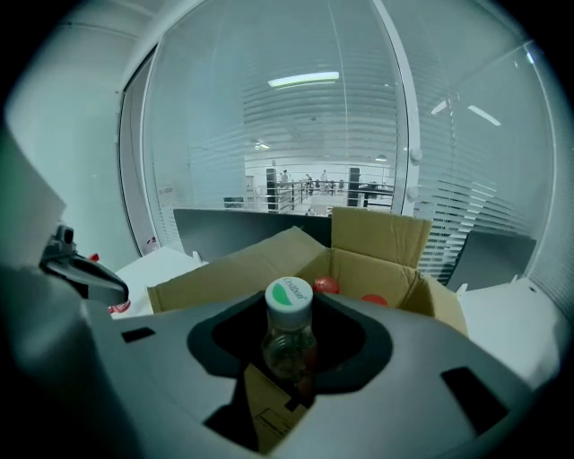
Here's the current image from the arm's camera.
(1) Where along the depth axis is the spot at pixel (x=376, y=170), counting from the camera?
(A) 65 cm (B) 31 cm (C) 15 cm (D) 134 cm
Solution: (B)
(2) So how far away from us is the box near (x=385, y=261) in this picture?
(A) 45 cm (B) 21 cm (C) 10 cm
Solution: (B)
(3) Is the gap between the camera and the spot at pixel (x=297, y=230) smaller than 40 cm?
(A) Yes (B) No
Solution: (A)
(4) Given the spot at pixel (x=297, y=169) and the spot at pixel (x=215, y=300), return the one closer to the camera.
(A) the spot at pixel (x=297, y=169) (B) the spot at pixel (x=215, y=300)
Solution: (B)
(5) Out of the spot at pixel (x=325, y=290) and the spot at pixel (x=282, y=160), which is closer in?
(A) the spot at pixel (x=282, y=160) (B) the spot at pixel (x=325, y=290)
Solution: (B)
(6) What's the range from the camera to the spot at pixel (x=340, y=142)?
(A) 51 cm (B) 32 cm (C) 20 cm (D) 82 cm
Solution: (B)
